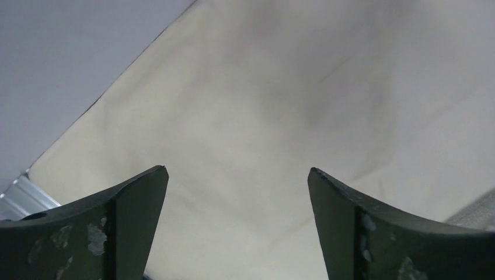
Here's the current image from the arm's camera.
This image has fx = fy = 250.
(1) Would you say the wrap sheet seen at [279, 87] is left or right of the gripper?
Solution: That's right.
(2) What advance is still needed to bring the fingertips level with the wrap sheet? I need it in m.
Solution: Estimated 0.162 m.
